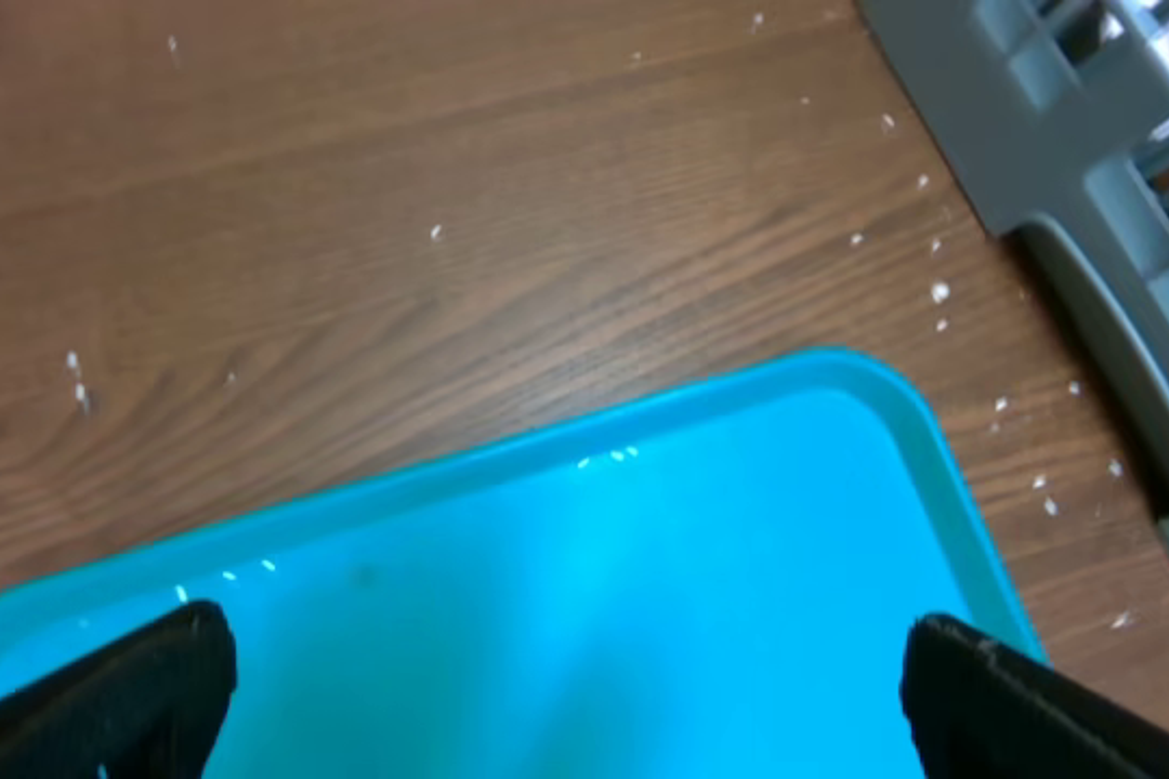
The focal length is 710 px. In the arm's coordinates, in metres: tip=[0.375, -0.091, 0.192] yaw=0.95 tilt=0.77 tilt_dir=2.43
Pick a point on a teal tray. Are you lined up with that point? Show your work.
Teal tray: pixel (609, 598)
Where the gripper would land, going straight down: (523, 626)
Gap right in the picture ≈ 0.034 m
Gap up in the picture ≈ 0.011 m
Picture right, in the arm's axes = (cos(yaw), sin(yaw)) = (cos(0.95), sin(0.95)) = (0.582, 0.813)
Picture up, in the arm's axes = (-sin(yaw), cos(yaw)) = (-0.813, 0.582)
Move = gap right × picture right + gap up × picture up = 0.034 × (0.582, 0.813) + 0.011 × (-0.813, 0.582) = (0.011, 0.034) m
Target = tip + move = (0.375, -0.091) + (0.011, 0.034) = (0.386, -0.057) m
Distance to move = √(0.011² + 0.034²) = 0.036 m
Lined up (within 0.02 m)? 0.036 ≥ 0.02, so no
